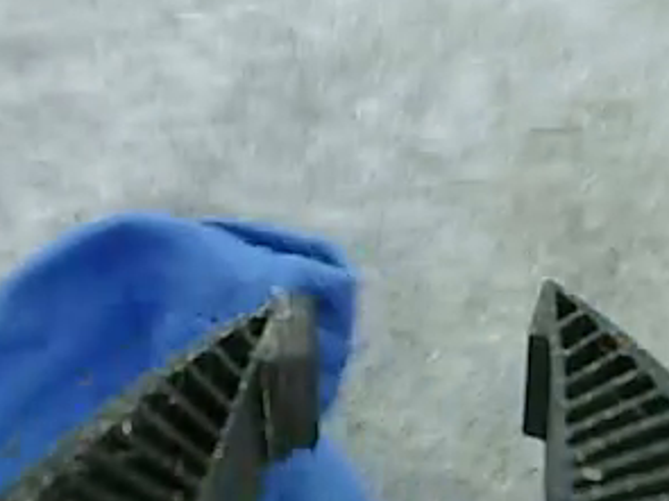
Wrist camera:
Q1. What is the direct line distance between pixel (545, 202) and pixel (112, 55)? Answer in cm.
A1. About 8.0 cm

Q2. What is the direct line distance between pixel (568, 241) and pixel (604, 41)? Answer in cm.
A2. About 3.9 cm

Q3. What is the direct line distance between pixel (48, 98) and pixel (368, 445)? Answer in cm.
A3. About 7.5 cm

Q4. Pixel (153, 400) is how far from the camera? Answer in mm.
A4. About 109 mm

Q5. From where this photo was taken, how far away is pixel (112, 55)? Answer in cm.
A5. About 16.1 cm

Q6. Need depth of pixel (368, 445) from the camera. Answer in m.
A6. About 0.170 m

